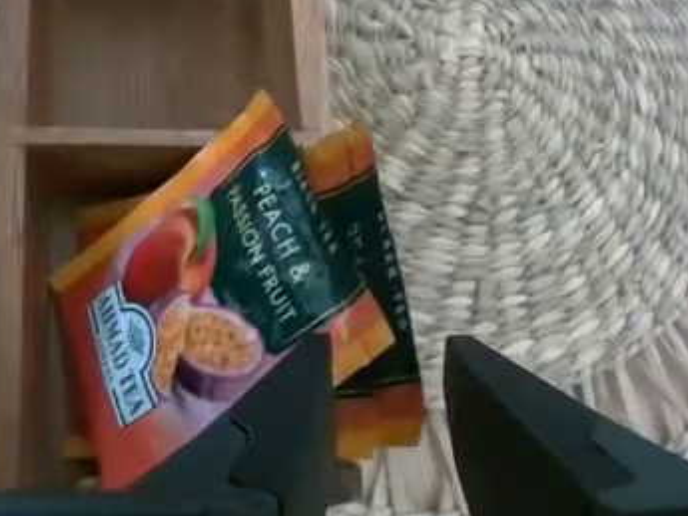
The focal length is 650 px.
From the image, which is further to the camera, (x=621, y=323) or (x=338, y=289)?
(x=621, y=323)

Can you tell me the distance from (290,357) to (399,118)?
143mm

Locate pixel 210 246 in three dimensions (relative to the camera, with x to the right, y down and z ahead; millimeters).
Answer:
(-28, -3, 136)

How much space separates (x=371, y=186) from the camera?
0.420ft

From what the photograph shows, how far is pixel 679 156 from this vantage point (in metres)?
0.254

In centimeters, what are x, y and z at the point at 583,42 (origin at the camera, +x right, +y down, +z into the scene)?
(9.4, -8.4, 25.4)

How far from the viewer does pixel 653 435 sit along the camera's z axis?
0.734ft

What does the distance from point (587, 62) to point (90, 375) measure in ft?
0.701

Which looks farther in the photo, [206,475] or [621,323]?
[621,323]

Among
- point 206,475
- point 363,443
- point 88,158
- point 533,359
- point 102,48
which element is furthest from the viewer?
point 533,359

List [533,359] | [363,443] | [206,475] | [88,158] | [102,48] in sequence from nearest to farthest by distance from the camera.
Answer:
[206,475]
[363,443]
[88,158]
[102,48]
[533,359]

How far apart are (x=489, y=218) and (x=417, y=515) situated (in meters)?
0.099

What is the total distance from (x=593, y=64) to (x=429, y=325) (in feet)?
0.421

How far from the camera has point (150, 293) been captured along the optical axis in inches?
5.46

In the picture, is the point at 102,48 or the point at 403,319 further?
the point at 102,48

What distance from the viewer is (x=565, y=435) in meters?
0.071

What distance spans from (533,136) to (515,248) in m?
0.044

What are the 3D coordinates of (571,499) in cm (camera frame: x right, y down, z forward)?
(2.2, 2.3, 6.4)

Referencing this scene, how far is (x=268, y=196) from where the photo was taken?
0.134 m

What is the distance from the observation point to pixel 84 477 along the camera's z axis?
141mm

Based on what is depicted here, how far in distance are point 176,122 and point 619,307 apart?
16.2 cm

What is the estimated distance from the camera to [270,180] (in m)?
0.135

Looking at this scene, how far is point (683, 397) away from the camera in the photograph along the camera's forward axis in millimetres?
230
